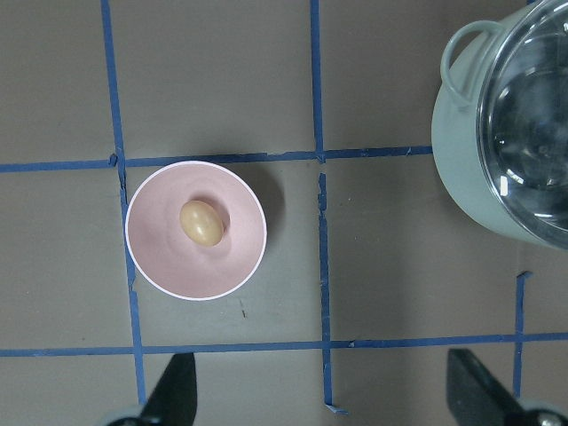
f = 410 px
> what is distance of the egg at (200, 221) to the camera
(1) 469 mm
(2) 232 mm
1
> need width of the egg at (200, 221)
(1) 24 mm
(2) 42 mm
2
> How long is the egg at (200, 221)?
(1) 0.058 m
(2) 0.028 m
1
